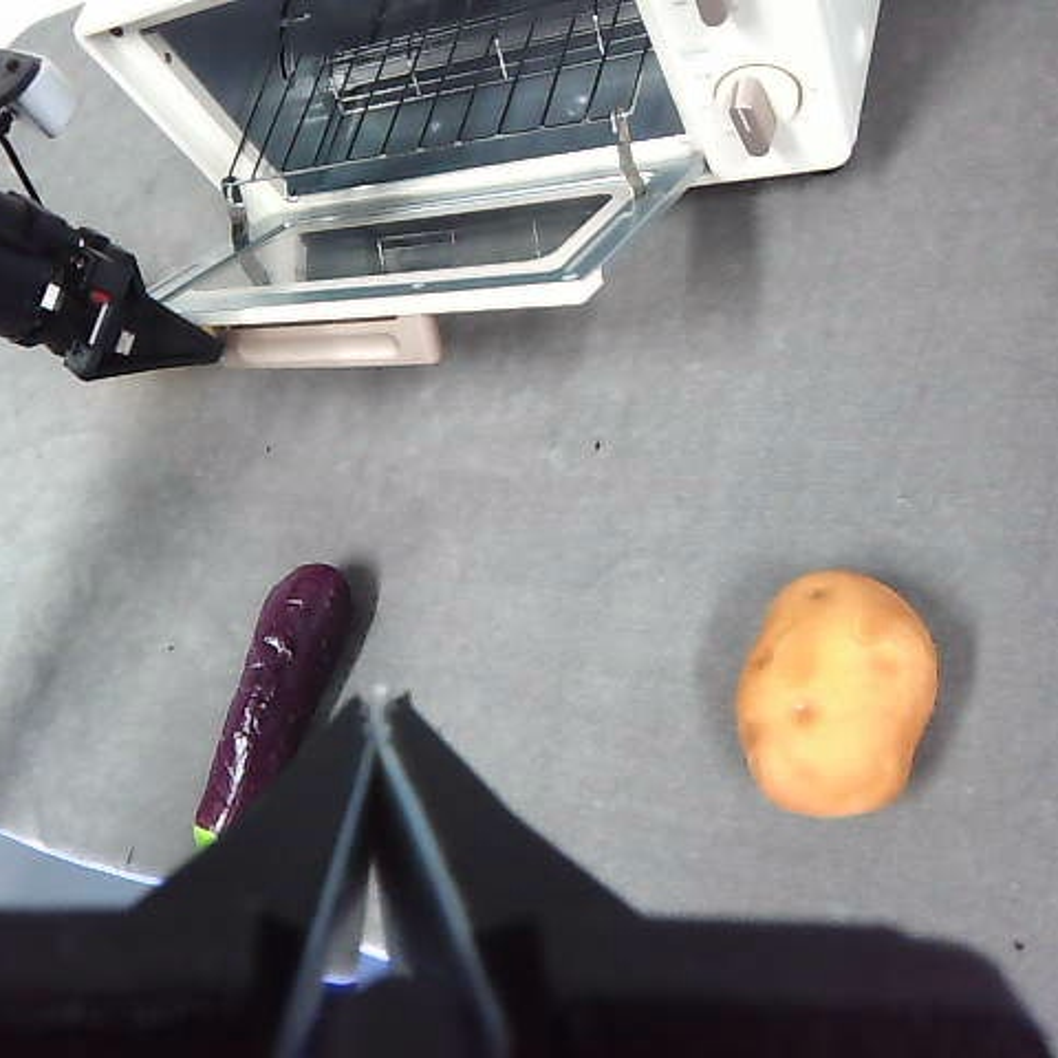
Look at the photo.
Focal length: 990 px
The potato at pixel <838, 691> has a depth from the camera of 35 centimeters.
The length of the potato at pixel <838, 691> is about 9 centimeters.
